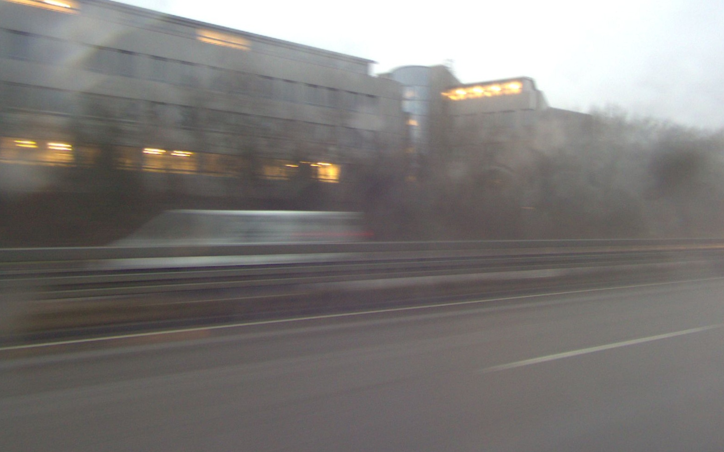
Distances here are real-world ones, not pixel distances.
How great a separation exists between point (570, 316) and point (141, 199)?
22948mm

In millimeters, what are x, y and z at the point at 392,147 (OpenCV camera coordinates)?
(2100, -5136, 30721)

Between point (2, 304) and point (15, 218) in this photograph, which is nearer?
point (2, 304)

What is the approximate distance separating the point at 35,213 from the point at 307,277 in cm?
1959

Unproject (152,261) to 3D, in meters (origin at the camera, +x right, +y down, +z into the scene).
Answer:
(-3.53, 0.58, 7.82)

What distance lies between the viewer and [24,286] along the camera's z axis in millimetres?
6813

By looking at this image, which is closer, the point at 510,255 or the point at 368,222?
the point at 510,255

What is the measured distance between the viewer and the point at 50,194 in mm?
22635

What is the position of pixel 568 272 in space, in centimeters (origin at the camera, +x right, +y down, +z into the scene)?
(617, 133, 1339)

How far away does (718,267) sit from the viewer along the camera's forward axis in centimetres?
1538

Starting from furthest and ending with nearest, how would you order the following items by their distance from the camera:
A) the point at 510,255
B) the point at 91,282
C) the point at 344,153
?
the point at 344,153, the point at 510,255, the point at 91,282

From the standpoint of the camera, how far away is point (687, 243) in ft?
51.4

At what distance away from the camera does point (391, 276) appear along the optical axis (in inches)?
394

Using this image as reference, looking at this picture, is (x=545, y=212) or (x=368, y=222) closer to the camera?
(x=368, y=222)

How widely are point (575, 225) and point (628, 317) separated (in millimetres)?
36220

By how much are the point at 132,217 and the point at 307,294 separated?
18.5 meters

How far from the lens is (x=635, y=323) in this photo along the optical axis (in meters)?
6.85

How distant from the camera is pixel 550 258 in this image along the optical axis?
1190 centimetres

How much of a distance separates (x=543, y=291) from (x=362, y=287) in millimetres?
4190

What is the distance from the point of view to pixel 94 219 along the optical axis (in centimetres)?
2388

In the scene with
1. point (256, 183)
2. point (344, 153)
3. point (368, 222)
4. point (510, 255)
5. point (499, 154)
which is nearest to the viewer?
point (510, 255)

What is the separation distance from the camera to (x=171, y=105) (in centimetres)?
4223

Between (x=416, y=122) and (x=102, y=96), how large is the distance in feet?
79.3
